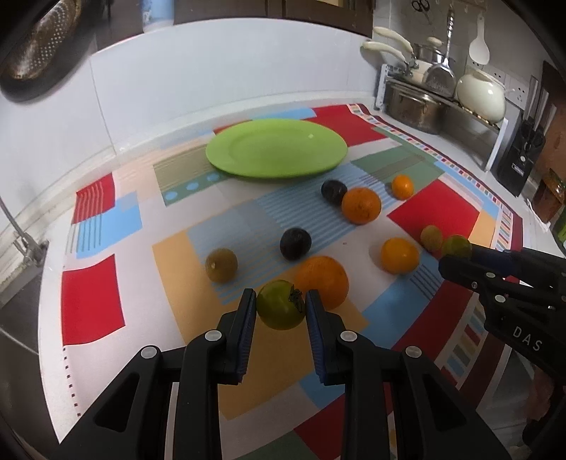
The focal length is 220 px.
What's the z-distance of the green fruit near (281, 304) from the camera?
10.9 centimeters.

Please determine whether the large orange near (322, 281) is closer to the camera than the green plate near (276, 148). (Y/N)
Y.

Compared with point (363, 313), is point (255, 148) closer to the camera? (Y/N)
N.

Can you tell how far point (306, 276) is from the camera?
14.2 centimeters.

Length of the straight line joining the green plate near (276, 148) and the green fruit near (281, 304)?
27.6 centimeters.

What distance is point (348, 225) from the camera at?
21.7 centimeters.

